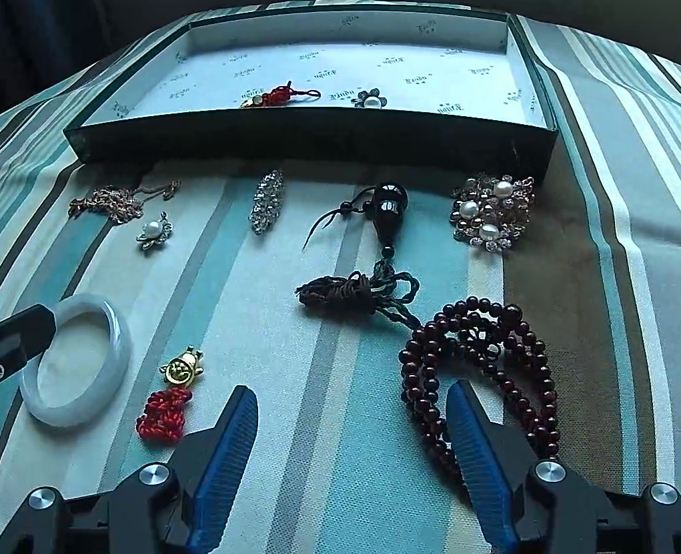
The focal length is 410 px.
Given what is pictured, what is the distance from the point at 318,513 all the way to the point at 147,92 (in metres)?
0.372

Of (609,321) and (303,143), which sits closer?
(609,321)

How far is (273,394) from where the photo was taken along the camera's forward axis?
151mm

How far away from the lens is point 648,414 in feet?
0.406

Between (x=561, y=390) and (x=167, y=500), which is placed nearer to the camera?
(x=167, y=500)

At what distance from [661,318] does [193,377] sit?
0.693 feet

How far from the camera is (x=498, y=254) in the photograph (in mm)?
179

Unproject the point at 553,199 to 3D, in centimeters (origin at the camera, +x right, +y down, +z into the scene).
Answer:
(11.5, -4.3, 19.8)

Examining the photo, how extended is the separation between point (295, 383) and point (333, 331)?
2.7cm

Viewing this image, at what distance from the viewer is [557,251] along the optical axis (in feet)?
0.580

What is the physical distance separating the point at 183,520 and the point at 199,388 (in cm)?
9.2

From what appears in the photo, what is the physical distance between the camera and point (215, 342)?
167 mm

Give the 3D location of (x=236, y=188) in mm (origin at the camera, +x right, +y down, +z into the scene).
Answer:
(-60, -51, 225)

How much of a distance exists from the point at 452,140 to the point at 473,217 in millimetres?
46

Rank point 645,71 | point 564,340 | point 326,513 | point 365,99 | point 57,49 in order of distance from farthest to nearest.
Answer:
point 57,49
point 645,71
point 365,99
point 564,340
point 326,513

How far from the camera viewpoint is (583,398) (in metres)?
0.134

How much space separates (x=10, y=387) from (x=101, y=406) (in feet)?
0.242

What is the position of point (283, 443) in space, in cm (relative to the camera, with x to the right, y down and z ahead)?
(-2.1, 6.0, 13.9)

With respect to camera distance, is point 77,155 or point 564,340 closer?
point 564,340

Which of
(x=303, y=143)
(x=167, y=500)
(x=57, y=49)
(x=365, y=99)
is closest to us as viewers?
(x=167, y=500)

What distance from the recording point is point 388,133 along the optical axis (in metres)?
0.207

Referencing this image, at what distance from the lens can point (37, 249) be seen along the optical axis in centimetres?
21.9

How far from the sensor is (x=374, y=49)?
1.080 feet
